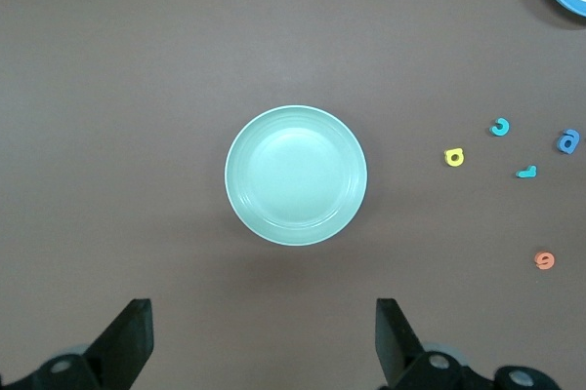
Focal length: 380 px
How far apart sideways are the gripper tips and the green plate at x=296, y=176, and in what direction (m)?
Close to 0.020 m right.
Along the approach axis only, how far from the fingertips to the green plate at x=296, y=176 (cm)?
38.4 cm forward.
